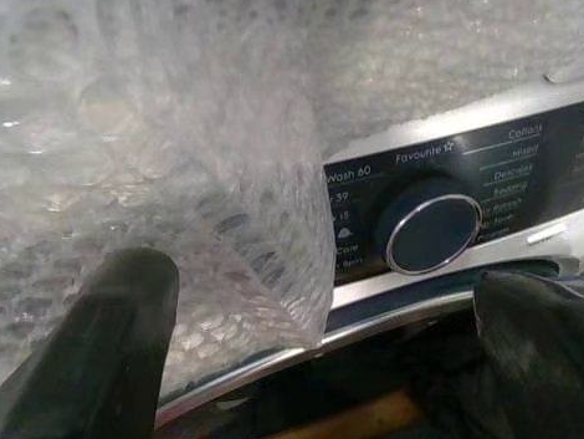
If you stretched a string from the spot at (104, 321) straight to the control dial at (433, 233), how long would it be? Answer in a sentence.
The straight-line distance between the spot at (104, 321) and the control dial at (433, 233) is 20.8 cm.
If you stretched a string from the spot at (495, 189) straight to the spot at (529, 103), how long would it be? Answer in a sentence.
The straight-line distance between the spot at (495, 189) and the spot at (529, 103) is 5.6 cm.
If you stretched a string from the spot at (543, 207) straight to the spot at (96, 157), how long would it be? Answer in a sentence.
The straight-line distance between the spot at (543, 207) and the spot at (96, 157) is 28.7 cm.
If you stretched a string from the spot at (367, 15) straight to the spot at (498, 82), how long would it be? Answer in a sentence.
The straight-line distance between the spot at (367, 15) and the spot at (498, 82) is 8.5 cm.
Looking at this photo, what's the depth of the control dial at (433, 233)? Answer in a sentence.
From the viewpoint of this photo, the control dial at (433, 233) is 25.3 cm away.
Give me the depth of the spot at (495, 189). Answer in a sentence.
The z-distance from the camera to the spot at (495, 189) is 27.1 cm.
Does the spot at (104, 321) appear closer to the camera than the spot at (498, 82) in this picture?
Yes.
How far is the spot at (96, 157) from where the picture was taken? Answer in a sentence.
In camera coordinates, the spot at (96, 157) has a depth of 9.2 cm.
